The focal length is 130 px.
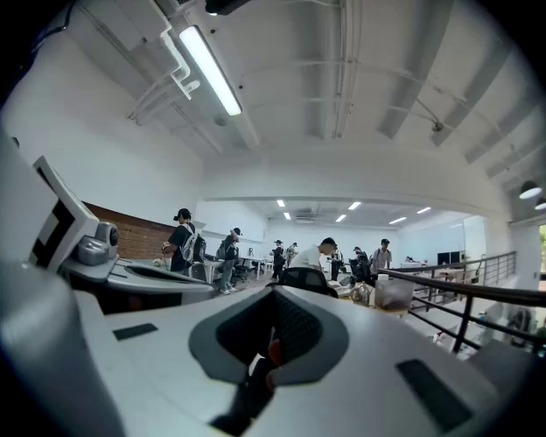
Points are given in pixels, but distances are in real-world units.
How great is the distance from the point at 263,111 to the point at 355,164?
1848 mm

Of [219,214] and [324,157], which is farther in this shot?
[219,214]

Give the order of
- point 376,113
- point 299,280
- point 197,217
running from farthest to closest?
point 197,217 → point 376,113 → point 299,280

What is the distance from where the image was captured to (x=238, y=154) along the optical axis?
262.6cm

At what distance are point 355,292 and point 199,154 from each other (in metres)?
3.623

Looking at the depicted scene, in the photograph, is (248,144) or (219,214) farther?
(219,214)

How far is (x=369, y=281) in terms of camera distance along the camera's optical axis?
195.6cm

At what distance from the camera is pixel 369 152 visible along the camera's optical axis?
2045mm

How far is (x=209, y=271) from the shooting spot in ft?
9.206

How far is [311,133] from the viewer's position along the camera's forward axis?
2273 millimetres

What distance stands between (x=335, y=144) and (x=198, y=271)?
314.9 centimetres

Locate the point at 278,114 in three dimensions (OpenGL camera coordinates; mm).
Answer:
(93, 1775, -1919)

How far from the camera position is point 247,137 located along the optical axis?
2.169m

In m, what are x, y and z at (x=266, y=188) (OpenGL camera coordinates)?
(-0.118, 0.536, -2.346)

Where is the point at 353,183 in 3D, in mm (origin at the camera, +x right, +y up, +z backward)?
(1374, 606, -2031)

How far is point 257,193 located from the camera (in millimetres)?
2367

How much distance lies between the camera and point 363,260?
2182 mm

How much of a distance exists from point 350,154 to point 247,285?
4255mm

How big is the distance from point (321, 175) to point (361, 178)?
2.385ft

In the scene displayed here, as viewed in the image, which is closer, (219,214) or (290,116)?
(290,116)

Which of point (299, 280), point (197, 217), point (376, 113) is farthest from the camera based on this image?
point (197, 217)

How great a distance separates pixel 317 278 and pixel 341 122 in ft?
7.969

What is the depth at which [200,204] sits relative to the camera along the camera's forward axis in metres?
2.748
